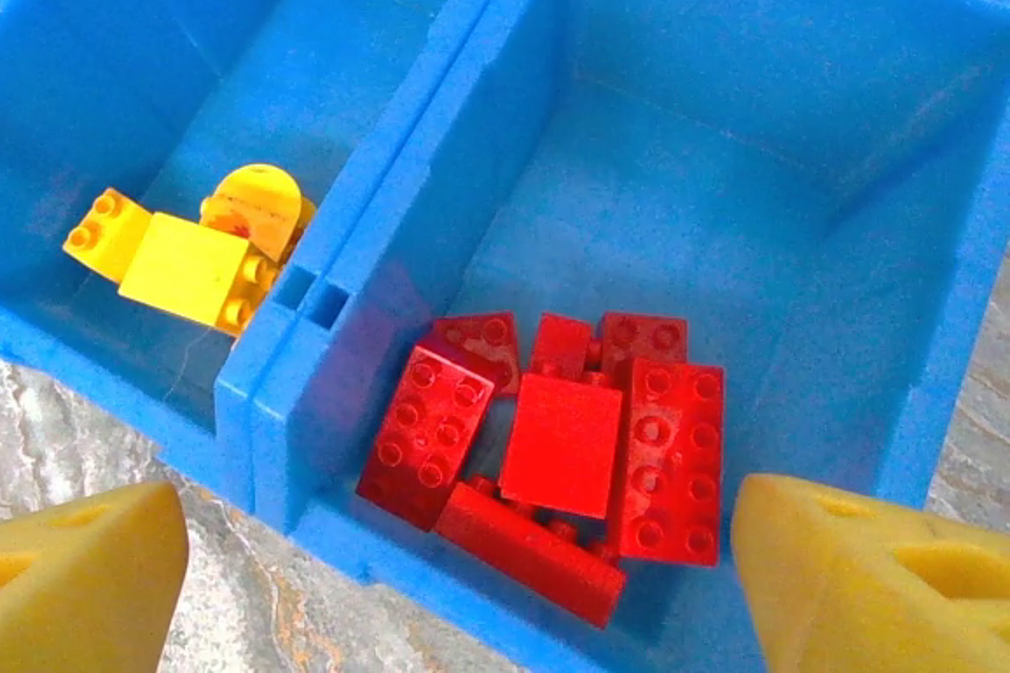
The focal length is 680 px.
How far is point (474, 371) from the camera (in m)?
0.238
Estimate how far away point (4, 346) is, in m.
0.245
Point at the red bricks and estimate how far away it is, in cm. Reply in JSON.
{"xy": [567, 436], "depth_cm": 20.8}
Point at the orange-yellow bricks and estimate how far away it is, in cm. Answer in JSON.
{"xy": [200, 252], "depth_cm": 23.7}
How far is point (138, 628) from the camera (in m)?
0.082
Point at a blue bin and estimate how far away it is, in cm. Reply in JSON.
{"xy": [416, 165], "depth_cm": 19.0}
